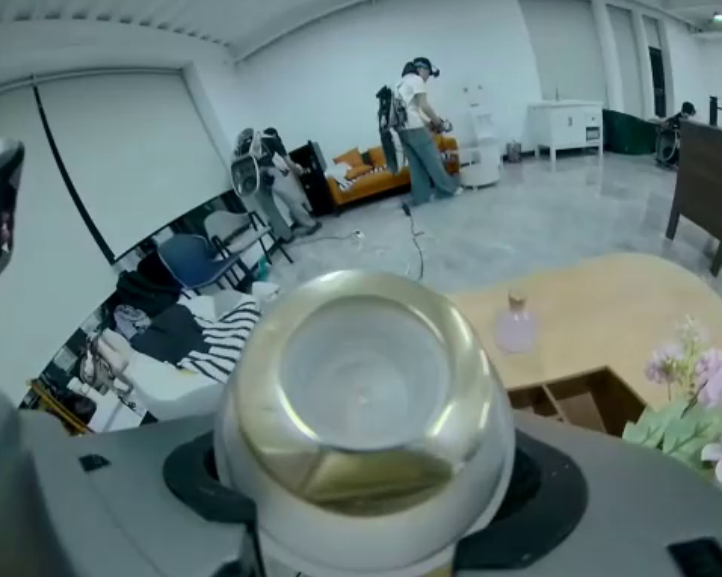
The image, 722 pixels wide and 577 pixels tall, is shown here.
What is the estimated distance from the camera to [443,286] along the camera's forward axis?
1.26 metres

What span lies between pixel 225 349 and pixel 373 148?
3.15m

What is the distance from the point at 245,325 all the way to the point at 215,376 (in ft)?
1.11

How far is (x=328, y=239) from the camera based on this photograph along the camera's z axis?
250.8 centimetres

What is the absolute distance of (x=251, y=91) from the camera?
2652 millimetres

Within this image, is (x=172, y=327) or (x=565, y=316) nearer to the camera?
(x=565, y=316)

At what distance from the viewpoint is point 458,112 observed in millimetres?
2568

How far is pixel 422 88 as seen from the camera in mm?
1666

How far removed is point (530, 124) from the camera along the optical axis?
8.116ft

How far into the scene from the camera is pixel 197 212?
6.767 ft

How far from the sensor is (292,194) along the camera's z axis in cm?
267.4

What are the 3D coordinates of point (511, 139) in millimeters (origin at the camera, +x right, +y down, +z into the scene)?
(2236, -2234, 2674)

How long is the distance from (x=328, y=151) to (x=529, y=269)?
10.668 ft

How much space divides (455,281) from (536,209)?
1155mm

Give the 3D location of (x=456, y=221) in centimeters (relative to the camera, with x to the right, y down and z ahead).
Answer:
(82.1, -57.8, 182.4)

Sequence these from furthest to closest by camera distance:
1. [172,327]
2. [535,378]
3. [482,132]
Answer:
[482,132] > [172,327] > [535,378]

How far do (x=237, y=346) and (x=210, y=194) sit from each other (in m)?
2.05

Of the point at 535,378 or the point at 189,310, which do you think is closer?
the point at 535,378

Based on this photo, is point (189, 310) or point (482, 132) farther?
point (482, 132)

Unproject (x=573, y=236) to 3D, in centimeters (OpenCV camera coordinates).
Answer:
(139.8, -34.6, 115.4)

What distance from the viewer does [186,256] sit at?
5.560 ft

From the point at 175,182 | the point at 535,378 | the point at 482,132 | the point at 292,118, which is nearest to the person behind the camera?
the point at 535,378

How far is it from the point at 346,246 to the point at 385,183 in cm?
128.7
